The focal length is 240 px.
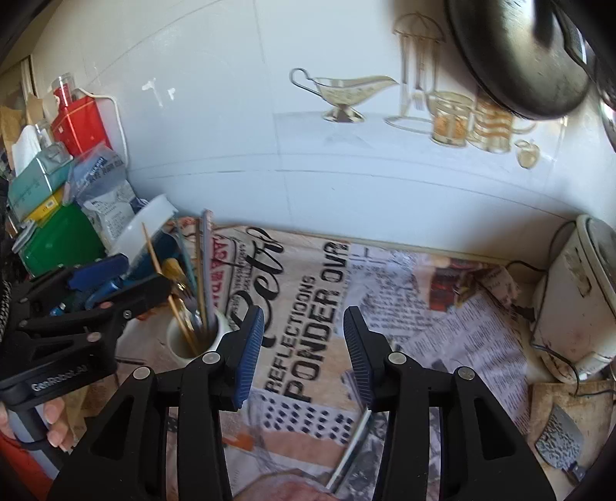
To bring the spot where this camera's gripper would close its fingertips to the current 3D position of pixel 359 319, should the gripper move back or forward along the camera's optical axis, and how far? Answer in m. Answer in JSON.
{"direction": "back", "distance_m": 0.025}

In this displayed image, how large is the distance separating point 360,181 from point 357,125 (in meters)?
0.087

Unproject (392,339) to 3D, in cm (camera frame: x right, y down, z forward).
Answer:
(13.8, 12.7, 32.4)

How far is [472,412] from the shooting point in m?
0.045

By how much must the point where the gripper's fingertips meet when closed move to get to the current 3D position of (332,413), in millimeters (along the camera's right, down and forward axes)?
(40, 173, 132)

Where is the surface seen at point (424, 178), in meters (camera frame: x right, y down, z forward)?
(0.176, -0.109, 0.294)

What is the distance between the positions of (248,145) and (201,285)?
22.0cm

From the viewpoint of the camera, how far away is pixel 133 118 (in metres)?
0.324

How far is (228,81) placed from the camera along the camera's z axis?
0.847ft

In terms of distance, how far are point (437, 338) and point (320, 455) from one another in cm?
24.2

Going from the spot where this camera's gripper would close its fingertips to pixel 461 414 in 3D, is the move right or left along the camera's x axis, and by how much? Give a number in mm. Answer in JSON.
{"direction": "right", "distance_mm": 46}

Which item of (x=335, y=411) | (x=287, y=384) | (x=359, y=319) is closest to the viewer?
(x=359, y=319)

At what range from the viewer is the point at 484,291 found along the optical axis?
1.135ft

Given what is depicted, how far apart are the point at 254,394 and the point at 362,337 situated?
0.271 m

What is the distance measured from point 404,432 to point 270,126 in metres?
0.353

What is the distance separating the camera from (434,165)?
27.6 centimetres

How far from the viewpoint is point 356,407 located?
0.262m

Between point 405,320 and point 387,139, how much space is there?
0.269m

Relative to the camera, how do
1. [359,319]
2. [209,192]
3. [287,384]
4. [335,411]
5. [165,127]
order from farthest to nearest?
[209,192] > [165,127] > [287,384] > [335,411] > [359,319]

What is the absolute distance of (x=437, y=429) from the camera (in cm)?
21.4

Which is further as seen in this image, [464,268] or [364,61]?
[464,268]

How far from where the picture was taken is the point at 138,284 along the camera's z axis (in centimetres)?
11.1

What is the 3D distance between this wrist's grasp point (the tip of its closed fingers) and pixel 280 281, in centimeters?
29.5

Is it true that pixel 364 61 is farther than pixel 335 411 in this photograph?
No

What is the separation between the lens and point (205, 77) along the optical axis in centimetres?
25.6

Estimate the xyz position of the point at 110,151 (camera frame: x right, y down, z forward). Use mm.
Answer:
(-405, -219, 348)

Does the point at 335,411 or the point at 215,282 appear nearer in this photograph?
the point at 335,411
